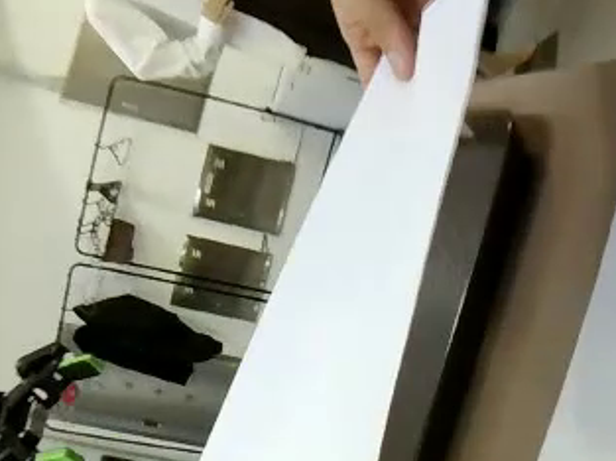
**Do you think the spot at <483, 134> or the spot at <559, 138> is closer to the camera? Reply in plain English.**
Going with the spot at <559, 138>.

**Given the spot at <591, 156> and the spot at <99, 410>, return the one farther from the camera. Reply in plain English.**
That would be the spot at <99, 410>.

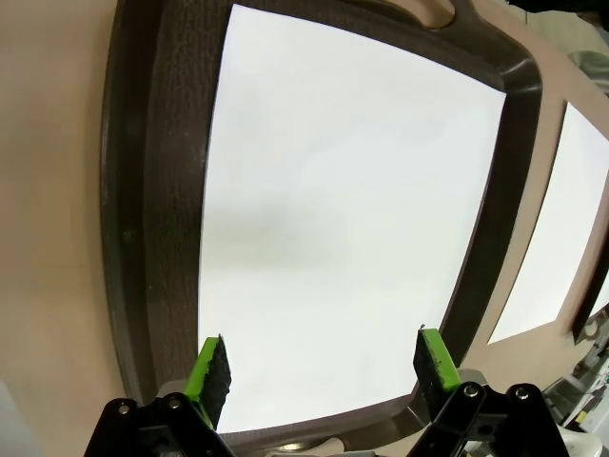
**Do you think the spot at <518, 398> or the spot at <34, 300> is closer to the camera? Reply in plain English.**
Going with the spot at <518, 398>.

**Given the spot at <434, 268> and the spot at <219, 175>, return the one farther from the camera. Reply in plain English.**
That would be the spot at <434, 268>.

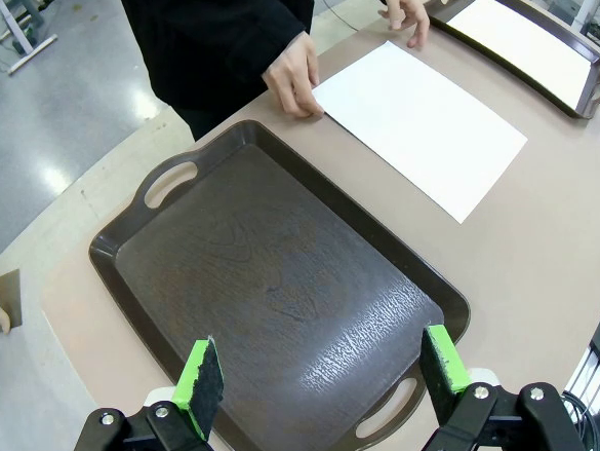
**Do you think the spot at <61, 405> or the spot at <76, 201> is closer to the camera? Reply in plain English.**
Going with the spot at <61, 405>.

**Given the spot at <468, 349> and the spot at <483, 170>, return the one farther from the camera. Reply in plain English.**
That would be the spot at <483, 170>.

